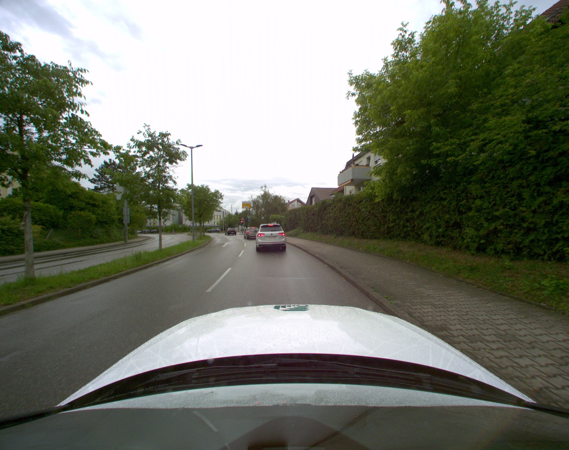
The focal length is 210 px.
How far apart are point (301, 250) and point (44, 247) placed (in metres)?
18.9

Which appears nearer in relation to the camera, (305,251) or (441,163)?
(441,163)

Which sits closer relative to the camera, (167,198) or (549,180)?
(549,180)

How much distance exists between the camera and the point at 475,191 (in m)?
5.36

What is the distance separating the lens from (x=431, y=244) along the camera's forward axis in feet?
23.9

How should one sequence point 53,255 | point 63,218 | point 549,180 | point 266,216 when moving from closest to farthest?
point 549,180 < point 53,255 < point 63,218 < point 266,216

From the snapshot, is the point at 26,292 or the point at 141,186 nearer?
the point at 26,292

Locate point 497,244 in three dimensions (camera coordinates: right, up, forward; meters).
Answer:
(4.87, -0.48, 4.97)

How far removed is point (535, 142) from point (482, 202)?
1.43m

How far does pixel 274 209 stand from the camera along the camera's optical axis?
142 ft

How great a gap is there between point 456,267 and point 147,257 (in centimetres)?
1138

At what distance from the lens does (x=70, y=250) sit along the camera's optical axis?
17.1 meters

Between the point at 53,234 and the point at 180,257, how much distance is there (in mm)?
16948

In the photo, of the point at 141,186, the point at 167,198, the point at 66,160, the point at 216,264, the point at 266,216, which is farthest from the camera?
the point at 266,216

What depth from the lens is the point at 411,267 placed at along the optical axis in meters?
6.44

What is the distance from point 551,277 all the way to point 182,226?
8684 cm

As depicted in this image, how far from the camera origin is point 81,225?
19886 mm

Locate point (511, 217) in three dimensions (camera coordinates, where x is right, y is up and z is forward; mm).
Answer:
(4770, 127, 4551)

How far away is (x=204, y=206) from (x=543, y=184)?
22.1 meters

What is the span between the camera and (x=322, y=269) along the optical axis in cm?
716

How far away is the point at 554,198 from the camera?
382 centimetres

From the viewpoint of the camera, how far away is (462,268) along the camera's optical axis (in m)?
5.33

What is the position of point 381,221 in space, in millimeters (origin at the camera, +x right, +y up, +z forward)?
(4196, 108, 9596)
